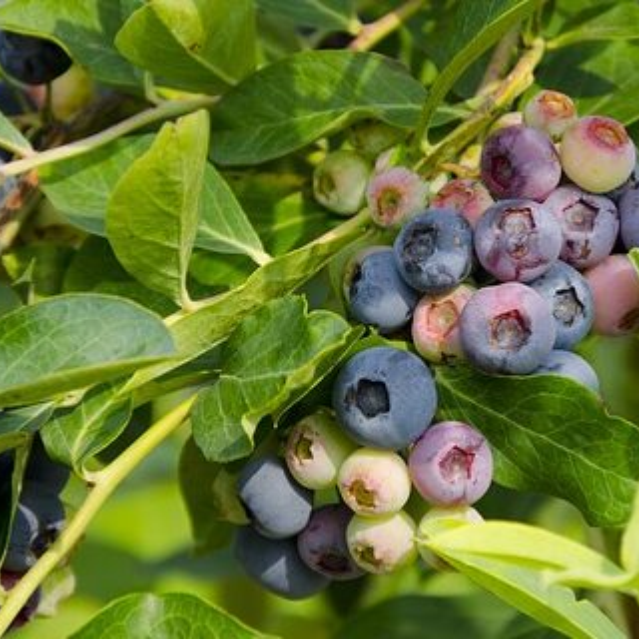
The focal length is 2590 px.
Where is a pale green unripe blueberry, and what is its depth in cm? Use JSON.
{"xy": [316, 450], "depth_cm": 37.8}
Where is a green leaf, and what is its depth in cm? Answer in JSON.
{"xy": [48, 352], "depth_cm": 34.5}
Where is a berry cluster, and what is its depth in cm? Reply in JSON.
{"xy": [516, 242], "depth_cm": 36.6}
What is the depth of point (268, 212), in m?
0.430
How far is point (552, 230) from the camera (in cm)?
37.0
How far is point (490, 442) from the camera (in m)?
0.382
